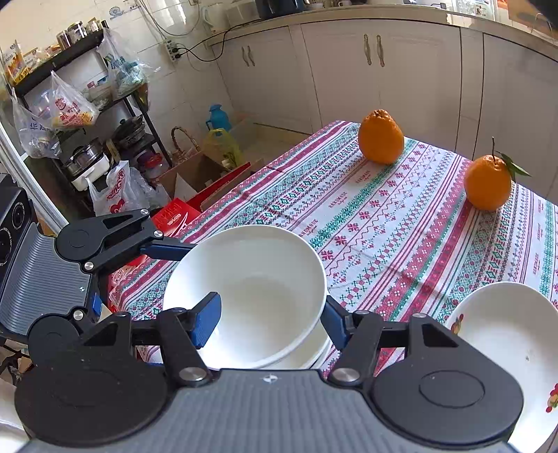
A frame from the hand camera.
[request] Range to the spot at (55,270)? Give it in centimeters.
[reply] Approximately 13.7 centimeters.
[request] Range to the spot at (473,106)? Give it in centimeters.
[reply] Approximately 63.8 centimeters.
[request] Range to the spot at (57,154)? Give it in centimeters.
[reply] Approximately 87.7 centimeters.
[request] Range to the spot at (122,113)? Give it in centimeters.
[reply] Approximately 132.2 centimeters.
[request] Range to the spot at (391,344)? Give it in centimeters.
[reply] Approximately 8.6 centimeters.
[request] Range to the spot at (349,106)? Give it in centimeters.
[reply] Approximately 110.9 centimeters.
